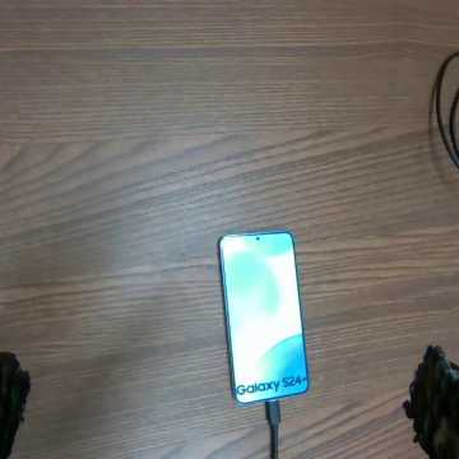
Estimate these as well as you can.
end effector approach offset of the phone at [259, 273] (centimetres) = 26.9
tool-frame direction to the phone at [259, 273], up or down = down
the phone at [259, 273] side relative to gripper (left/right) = right
